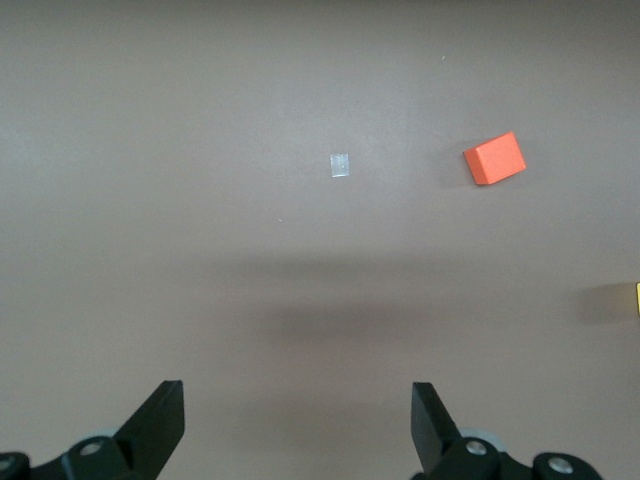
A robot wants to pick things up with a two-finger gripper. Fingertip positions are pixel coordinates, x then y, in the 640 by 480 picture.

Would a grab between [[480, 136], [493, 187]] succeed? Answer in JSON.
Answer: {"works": true}

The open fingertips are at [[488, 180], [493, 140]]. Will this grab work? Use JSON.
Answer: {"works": false, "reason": "too_narrow"}

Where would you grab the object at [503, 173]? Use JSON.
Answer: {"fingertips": [[488, 191], [494, 129]]}

